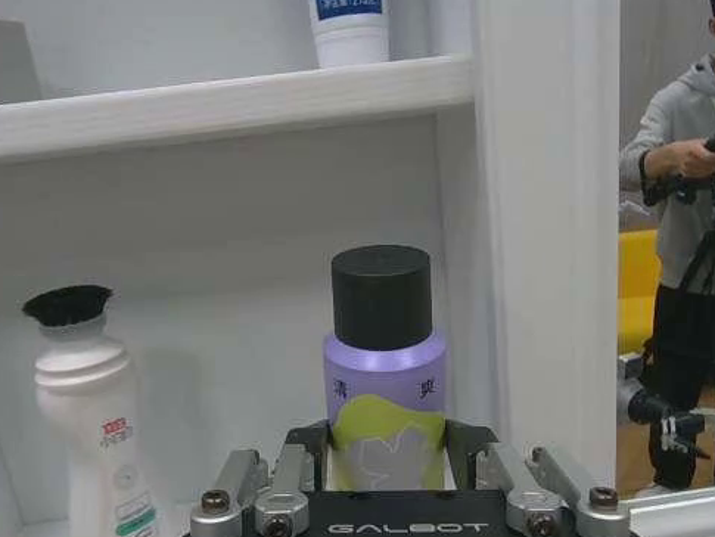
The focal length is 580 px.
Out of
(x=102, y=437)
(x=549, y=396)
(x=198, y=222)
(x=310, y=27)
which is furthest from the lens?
(x=198, y=222)

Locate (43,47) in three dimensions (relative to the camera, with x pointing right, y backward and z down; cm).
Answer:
(-14.5, -27.4, -10.2)

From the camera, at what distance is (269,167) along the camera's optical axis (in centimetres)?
30.7

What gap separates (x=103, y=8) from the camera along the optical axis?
0.275 meters

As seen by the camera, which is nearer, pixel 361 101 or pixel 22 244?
pixel 361 101

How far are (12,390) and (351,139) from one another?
0.765 feet

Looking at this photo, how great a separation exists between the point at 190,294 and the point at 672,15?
2.319 meters

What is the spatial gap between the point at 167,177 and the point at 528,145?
18.5 cm

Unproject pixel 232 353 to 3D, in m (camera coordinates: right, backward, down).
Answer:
(-0.071, -0.327, 0.048)

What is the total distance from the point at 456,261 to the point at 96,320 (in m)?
0.173

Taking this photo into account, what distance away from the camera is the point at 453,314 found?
0.320 m

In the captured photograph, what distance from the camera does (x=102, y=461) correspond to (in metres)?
0.258

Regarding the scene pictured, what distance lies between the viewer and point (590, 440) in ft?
0.756

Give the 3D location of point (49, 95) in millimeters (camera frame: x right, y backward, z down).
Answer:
(-147, -281, -82)

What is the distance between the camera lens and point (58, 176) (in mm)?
297

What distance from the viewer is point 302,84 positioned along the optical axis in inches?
8.74

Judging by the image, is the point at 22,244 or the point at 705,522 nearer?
the point at 705,522

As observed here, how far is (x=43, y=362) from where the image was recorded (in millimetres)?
252

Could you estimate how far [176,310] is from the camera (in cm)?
31.9

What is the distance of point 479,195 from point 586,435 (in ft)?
0.348

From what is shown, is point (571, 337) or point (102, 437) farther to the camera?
point (102, 437)

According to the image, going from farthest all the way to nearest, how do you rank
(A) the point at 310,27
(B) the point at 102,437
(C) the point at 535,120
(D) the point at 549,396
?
(A) the point at 310,27
(B) the point at 102,437
(D) the point at 549,396
(C) the point at 535,120

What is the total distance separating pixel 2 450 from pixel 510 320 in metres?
0.293
